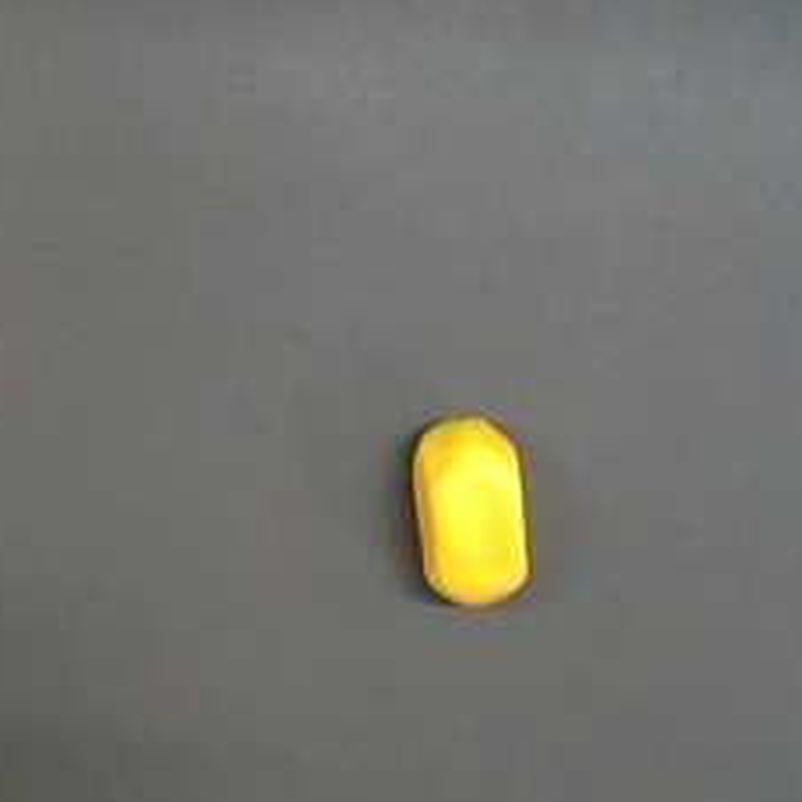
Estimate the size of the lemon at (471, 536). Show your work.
Physical size ~ 8.2 cm
Edge pixels: (462, 417), (478, 609)
Apparent size = sqrt((478 - 462)**2 + (609 - 417)**2) = 193 px
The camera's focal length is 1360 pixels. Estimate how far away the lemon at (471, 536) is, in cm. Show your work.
Depth = focal length * physical size / apparent size = 1360 * 8.2 / 193 = 57.8 cm
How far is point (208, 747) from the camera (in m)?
0.616
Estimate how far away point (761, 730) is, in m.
0.615
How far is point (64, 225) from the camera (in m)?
0.585
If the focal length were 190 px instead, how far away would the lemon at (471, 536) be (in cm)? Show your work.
Depth = focal length * physical size / apparent size = 190 * 8.2 / 193 = 8.1 cm
